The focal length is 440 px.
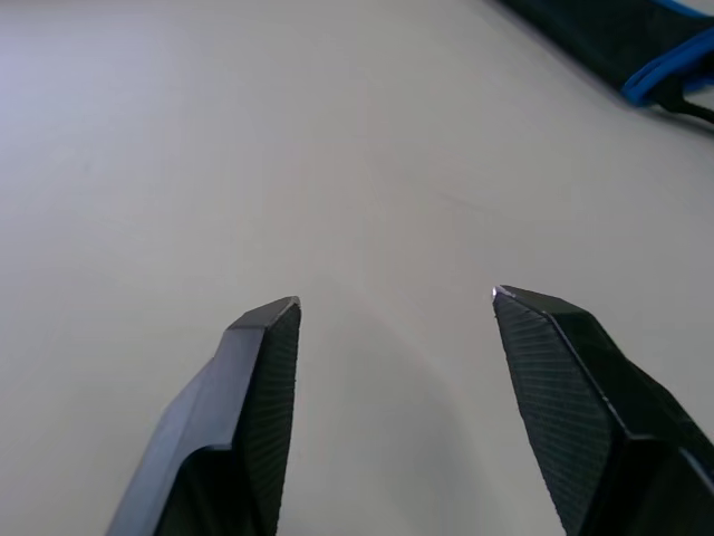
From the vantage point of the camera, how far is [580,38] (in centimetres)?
24.0

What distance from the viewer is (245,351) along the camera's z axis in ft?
0.23

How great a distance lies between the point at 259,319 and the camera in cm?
7.8

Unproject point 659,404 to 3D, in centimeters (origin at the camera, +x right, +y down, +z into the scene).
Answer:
(4.1, 1.9, 5.8)

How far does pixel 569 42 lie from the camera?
0.24 meters

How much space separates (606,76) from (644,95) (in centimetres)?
2.2

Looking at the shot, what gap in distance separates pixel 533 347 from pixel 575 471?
0.02 metres

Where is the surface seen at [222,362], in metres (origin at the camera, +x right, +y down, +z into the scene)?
(-0.021, 0.015, 0.068)

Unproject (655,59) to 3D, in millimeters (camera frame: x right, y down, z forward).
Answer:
(152, -105, 222)

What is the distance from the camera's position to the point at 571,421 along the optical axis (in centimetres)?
6.5

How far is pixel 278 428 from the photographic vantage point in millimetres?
73

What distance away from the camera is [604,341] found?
68mm

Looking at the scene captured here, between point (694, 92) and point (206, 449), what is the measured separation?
0.904 feet

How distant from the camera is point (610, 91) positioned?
0.23 metres

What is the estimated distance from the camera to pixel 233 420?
0.06m
